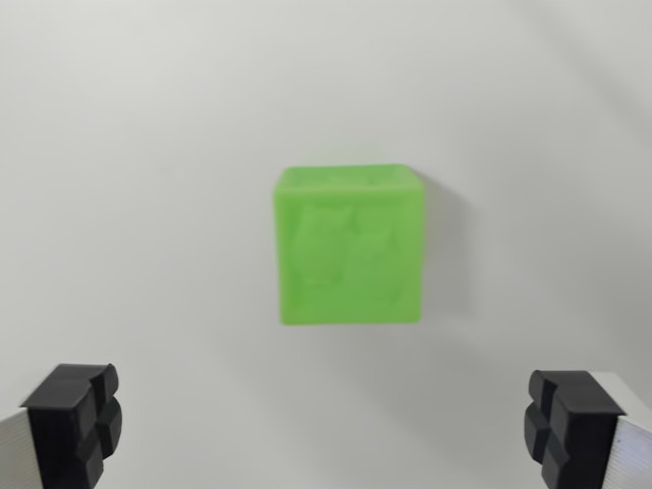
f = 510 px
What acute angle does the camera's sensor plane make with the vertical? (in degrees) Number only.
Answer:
74
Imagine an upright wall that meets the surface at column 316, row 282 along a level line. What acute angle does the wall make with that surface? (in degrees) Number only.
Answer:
89
